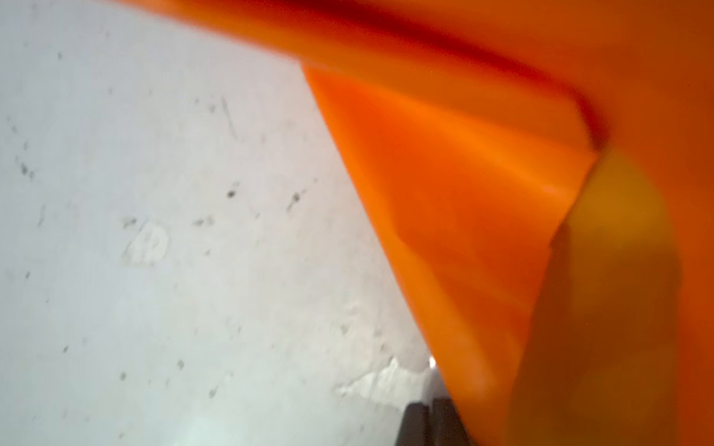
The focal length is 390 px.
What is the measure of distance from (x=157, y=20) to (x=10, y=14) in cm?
6.3

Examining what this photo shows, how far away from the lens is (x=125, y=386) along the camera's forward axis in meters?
0.143

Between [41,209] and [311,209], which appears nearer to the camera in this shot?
[311,209]

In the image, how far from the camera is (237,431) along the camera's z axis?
0.415 feet

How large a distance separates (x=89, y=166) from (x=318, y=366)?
9.5 centimetres

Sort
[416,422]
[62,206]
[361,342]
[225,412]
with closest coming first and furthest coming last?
1. [416,422]
2. [361,342]
3. [225,412]
4. [62,206]

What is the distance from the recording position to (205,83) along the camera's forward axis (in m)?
0.120

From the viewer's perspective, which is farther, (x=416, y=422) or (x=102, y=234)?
(x=102, y=234)

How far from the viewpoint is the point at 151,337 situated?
0.450 ft

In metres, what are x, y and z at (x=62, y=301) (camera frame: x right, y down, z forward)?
(-0.094, 0.023, 0.152)

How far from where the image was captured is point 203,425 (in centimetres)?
13.1

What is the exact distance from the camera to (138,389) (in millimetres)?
141

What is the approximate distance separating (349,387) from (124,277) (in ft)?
0.262

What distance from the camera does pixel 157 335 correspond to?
13.6 cm

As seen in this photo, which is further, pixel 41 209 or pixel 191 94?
pixel 41 209

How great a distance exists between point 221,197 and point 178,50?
42 millimetres

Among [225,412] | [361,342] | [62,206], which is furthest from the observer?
[62,206]

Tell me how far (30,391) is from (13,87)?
9.7 centimetres

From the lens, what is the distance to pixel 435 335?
96mm

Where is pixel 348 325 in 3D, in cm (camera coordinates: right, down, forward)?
(-0.1, 2.5, 10.8)

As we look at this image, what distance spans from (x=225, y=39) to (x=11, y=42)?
8.6 cm

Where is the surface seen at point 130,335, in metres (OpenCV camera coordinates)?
(-0.068, 0.032, 0.141)

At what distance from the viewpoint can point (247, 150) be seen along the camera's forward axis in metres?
0.116
